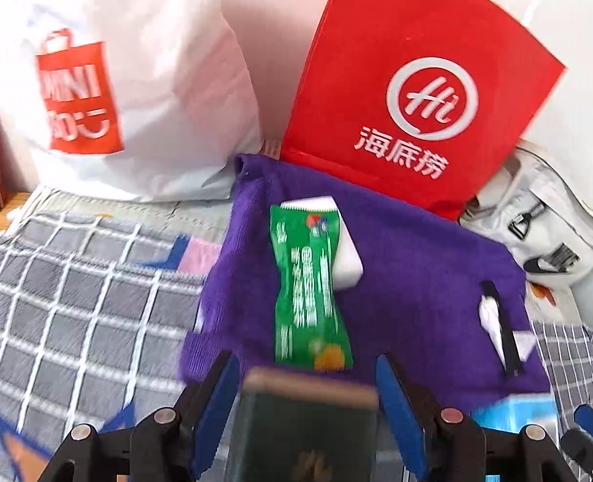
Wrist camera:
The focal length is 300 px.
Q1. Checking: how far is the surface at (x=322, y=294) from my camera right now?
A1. Roughly 21.5 cm.

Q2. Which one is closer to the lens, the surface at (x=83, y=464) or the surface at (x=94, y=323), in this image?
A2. The closer one is the surface at (x=83, y=464).

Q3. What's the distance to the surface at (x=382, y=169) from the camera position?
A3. 29.5 cm.

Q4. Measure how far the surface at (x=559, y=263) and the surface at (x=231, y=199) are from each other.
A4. Straight line: 47.0 cm.

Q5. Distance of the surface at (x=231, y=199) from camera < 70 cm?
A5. Yes.

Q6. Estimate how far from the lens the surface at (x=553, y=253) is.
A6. Looks like 31.7 cm.

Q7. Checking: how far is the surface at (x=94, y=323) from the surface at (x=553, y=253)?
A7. 54.3 cm

